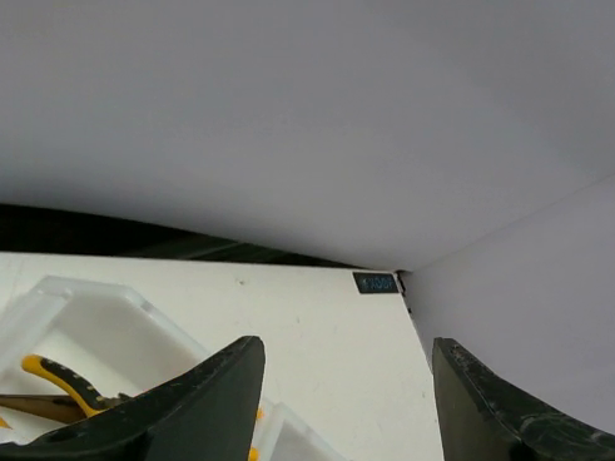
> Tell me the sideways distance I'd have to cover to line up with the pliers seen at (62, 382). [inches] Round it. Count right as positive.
-7
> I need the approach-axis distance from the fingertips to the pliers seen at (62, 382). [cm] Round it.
6
